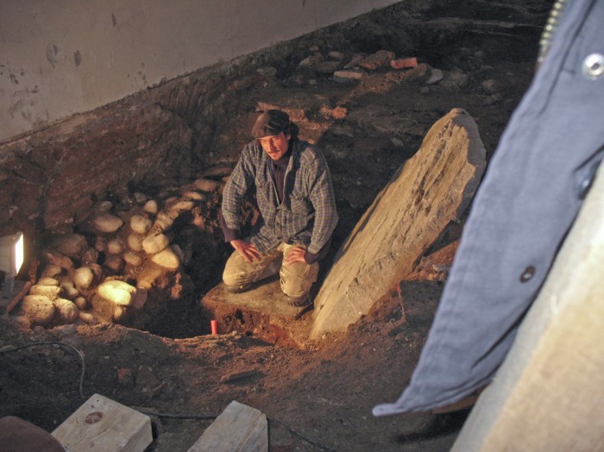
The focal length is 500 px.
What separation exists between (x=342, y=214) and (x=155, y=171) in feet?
6.49

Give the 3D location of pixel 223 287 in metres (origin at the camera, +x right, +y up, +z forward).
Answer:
(-0.79, -0.63, 5.07)

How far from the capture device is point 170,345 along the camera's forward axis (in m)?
3.53

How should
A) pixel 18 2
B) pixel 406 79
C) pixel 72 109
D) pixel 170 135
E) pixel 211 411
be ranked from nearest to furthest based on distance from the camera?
pixel 211 411, pixel 18 2, pixel 72 109, pixel 170 135, pixel 406 79

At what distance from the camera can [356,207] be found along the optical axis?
16.6ft

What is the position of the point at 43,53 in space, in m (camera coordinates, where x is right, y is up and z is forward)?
(-1.99, 1.33, 3.84)

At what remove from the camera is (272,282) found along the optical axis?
17.1ft

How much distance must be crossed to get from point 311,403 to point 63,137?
2968 millimetres

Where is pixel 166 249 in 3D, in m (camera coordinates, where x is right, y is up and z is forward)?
(-1.25, -0.22, 4.63)

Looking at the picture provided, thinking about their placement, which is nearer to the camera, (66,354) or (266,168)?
(66,354)

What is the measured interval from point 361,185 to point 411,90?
1.91 m

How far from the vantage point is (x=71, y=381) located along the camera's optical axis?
286 centimetres

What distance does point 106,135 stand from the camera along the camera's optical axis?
4473mm

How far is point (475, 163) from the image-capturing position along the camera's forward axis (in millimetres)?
3287

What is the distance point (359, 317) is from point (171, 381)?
1.39 meters

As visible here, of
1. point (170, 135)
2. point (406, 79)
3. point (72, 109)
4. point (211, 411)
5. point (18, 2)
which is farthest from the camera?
point (406, 79)

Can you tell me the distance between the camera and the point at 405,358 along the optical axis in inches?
111

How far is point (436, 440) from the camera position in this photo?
230cm

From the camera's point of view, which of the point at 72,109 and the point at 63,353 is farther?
the point at 72,109

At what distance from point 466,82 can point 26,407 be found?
591 centimetres

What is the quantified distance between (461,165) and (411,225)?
0.54 meters

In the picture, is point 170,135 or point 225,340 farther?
point 170,135

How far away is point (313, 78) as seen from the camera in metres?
6.74
